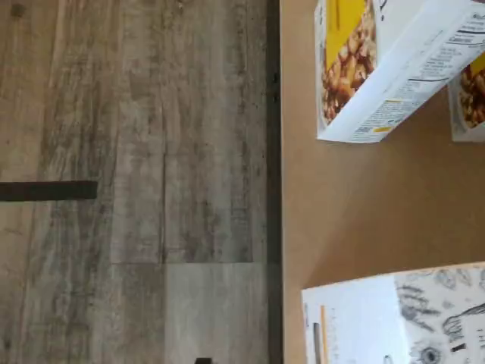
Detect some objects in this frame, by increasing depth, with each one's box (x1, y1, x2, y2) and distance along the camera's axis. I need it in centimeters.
- white cardboard food box: [302, 263, 485, 364]; 19.5 cm
- white cardboard food box: [314, 0, 485, 143]; 28.3 cm

